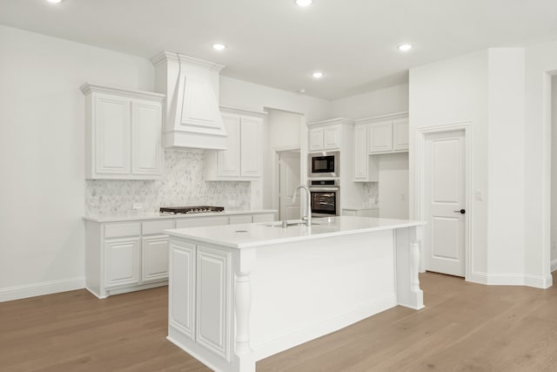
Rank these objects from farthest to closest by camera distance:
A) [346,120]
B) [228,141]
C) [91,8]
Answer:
1. [346,120]
2. [228,141]
3. [91,8]

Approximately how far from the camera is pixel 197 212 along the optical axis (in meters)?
5.07

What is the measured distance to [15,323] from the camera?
3.38m

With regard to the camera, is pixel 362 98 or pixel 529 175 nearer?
pixel 529 175

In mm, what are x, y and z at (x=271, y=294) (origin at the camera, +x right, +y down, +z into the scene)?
(-48, 792, 2809)

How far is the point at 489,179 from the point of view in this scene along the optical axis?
4758 millimetres

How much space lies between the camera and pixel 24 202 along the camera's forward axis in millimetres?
4207

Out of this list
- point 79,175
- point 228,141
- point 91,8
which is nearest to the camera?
point 91,8

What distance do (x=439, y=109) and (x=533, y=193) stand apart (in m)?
1.55

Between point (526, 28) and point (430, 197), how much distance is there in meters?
2.31

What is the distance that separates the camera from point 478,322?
11.1ft

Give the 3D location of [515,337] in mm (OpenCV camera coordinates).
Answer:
(1896, 1211, 3059)

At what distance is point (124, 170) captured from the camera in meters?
4.57

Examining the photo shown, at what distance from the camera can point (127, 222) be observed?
4.30 meters

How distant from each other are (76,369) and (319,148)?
5276 millimetres

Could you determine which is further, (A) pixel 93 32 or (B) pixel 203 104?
(B) pixel 203 104

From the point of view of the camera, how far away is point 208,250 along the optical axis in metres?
2.61

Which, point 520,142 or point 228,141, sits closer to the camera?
point 520,142

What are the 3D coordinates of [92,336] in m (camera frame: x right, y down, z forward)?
(-1.50, 1.21, 3.08)

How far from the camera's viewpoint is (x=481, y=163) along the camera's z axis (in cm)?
482

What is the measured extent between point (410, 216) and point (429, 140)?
1107 mm

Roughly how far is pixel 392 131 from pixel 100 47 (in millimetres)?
4376

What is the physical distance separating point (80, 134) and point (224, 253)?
312 cm
